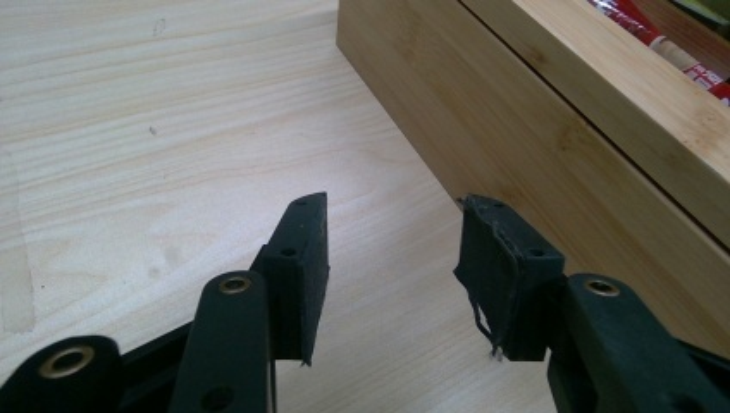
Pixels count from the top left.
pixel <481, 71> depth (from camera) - 0.131 m
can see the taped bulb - No
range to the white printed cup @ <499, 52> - Not found
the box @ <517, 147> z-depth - 0.129 m
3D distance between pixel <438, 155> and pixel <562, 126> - 0.068 m
